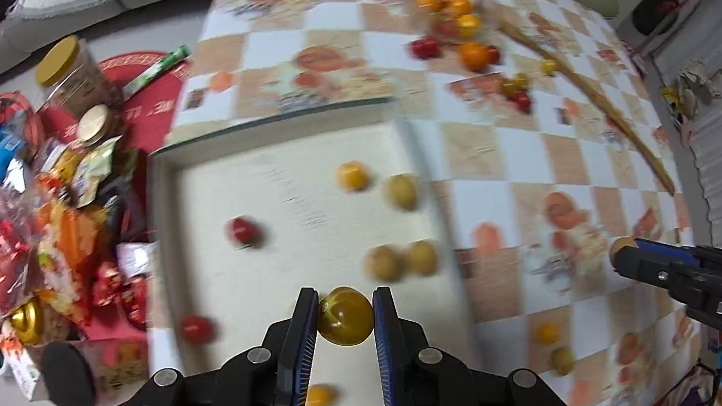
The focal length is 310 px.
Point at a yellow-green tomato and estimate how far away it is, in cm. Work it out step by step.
Pixel: (345, 316)
Edge pixels: (345, 286), (345, 346)
Size in the image = 346 - 286 = 60 px
Actual size ≈ 2.4 cm
Depth = focal length · actual size / size in the image = 310 · 2.4 / 60 = 12.4 cm
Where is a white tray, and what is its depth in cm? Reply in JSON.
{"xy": [164, 185], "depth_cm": 22.9}
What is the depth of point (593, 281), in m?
0.25
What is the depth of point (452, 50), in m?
0.32
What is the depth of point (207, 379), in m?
0.07
